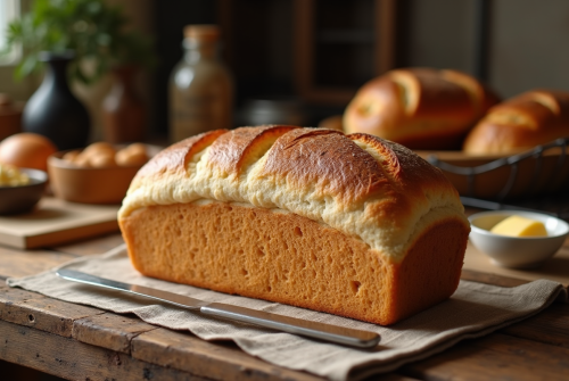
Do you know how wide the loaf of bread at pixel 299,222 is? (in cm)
13.0 centimetres
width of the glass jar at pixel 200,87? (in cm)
8.0 centimetres
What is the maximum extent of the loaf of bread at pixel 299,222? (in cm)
25.5 centimetres
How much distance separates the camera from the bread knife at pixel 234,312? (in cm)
76.7 centimetres
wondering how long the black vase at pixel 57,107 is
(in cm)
11.7 centimetres
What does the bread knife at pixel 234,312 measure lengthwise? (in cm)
22.9 centimetres
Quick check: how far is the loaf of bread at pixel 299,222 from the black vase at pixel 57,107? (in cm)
57.5 centimetres
